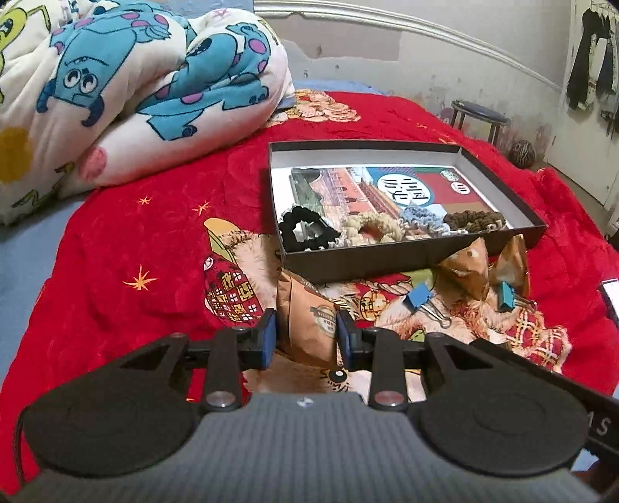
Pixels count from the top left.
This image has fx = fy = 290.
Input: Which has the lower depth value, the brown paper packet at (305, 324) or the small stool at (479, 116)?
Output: the brown paper packet
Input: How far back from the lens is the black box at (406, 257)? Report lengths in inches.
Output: 10 in
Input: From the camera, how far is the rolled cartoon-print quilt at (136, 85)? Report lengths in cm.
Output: 33 cm
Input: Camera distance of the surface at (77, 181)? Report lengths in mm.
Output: 336 mm
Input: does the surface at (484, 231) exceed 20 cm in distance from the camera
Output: yes
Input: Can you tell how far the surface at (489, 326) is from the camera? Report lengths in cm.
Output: 21 cm
